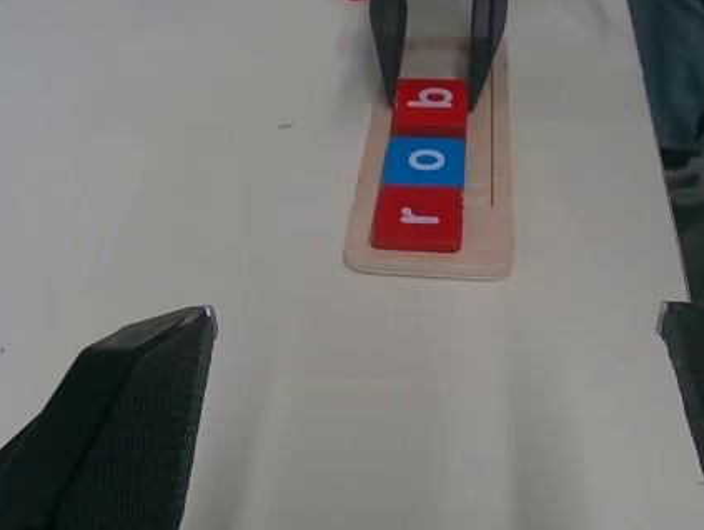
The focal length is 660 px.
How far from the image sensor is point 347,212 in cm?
25.5

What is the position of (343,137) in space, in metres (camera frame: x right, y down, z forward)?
(-0.003, -0.056, 0.288)

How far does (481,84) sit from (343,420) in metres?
0.173

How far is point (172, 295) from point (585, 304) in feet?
0.462

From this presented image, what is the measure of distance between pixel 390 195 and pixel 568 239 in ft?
0.224

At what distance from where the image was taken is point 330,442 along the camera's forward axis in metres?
0.189

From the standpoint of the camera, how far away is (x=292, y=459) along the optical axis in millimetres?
186

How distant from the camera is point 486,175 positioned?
0.262 m

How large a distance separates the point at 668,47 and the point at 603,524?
3.167 feet

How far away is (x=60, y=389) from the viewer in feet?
0.241

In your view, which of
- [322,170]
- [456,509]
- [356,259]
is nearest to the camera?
[456,509]

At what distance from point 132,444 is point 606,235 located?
205 mm

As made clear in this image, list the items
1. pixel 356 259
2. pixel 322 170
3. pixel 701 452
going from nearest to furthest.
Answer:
1. pixel 701 452
2. pixel 356 259
3. pixel 322 170

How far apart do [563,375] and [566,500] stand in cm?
4.0

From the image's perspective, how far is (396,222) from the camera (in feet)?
0.791

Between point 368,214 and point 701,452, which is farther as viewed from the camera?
point 368,214

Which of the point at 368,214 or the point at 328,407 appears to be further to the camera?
the point at 368,214

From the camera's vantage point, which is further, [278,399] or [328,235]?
[328,235]

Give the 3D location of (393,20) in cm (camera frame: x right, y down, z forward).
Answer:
(1.9, -11.1, 29.9)

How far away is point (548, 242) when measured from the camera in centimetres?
23.8

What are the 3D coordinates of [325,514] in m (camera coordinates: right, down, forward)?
(-0.007, 0.066, 0.175)

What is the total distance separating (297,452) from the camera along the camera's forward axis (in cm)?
18.7

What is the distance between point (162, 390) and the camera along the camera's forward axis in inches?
3.27
